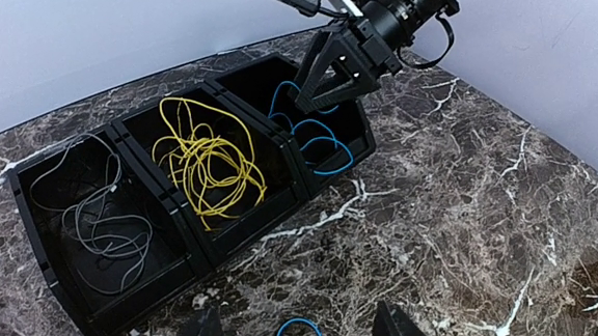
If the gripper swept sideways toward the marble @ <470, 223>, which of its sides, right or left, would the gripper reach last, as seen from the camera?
Right
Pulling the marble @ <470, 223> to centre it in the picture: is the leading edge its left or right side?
Left
